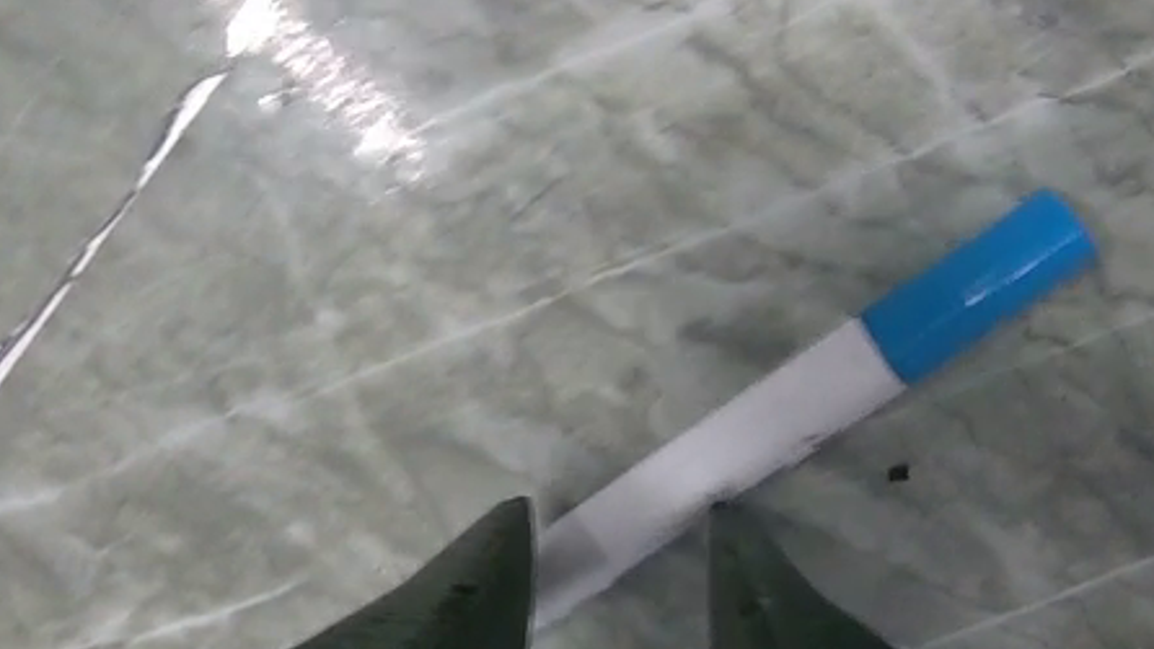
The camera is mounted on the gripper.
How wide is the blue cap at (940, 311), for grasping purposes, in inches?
About 0.4 inches, judging by the image.
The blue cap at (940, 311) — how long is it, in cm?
Maybe 3.1 centimetres.
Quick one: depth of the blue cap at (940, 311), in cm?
Close to 13.8 centimetres.
